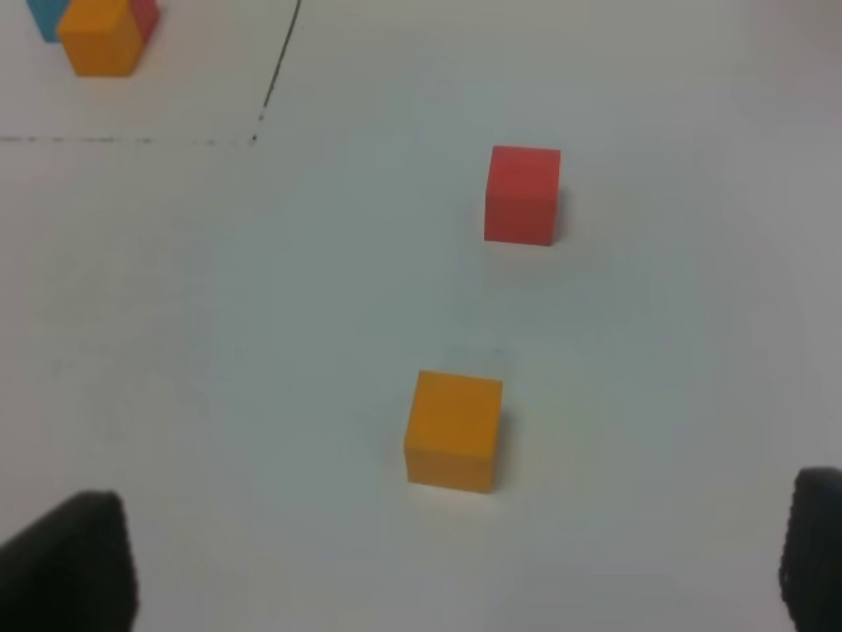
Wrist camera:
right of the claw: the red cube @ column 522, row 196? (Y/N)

Y

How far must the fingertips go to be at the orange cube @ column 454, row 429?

23.7 cm

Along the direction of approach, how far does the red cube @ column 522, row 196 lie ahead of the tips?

33.6 cm

